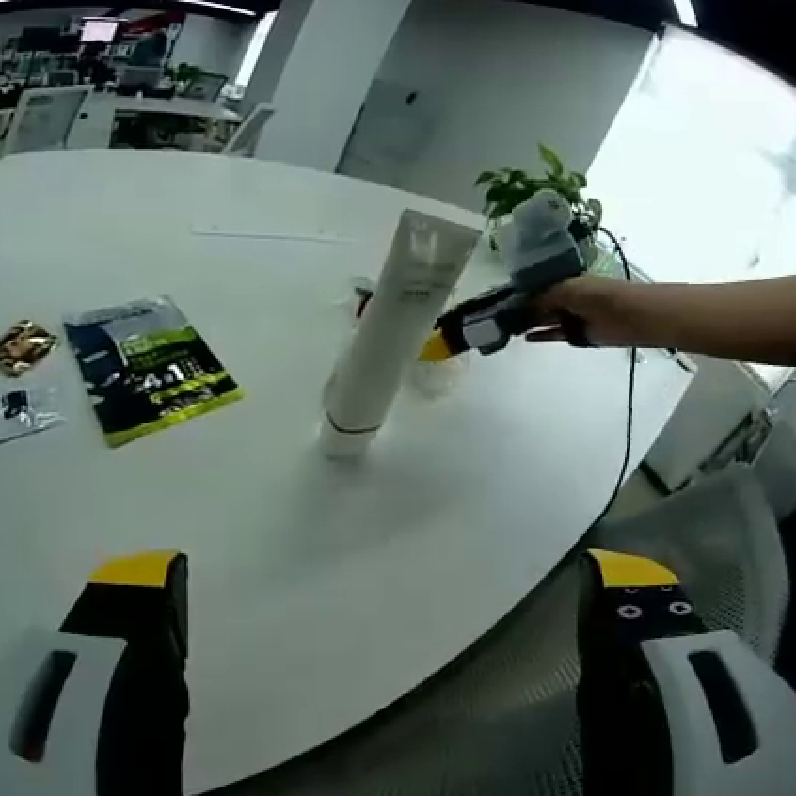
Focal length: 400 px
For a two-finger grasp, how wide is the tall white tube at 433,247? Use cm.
Looks like 4.1 cm.
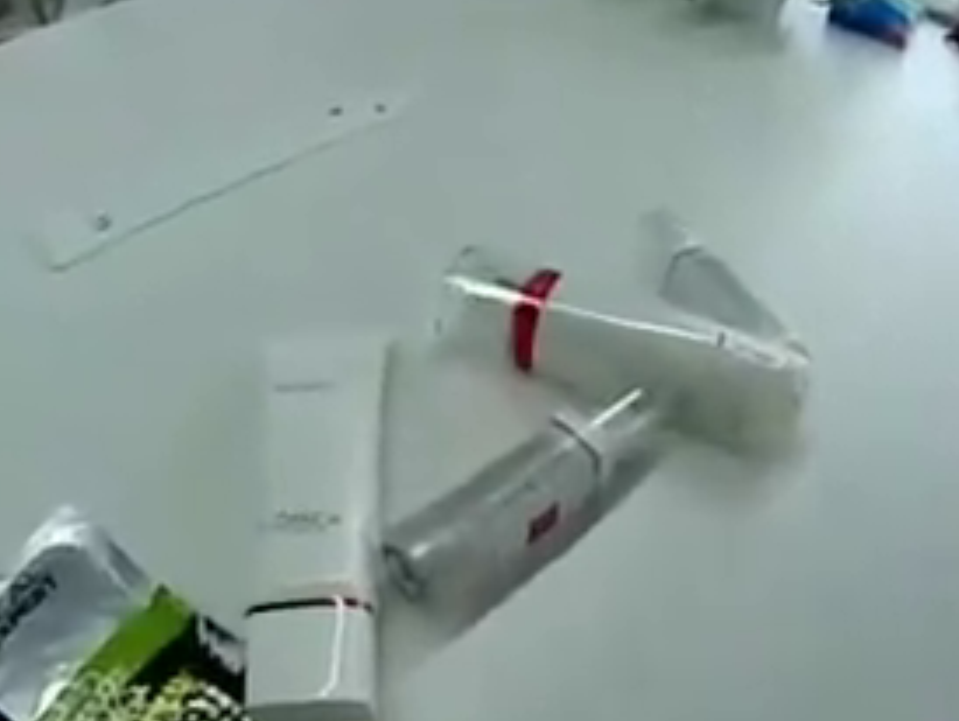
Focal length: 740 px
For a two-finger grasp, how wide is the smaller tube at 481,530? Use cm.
Looks like 3.3 cm.
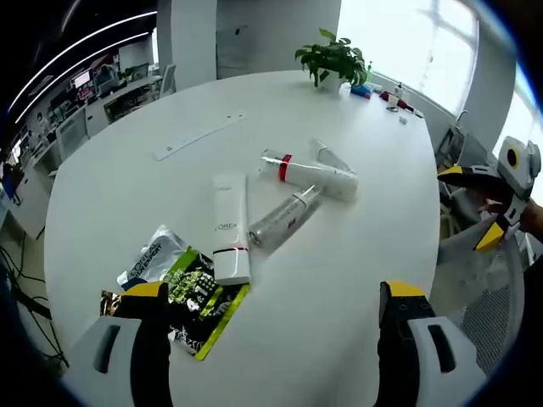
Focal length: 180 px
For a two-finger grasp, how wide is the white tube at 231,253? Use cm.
Looks like 4.0 cm.
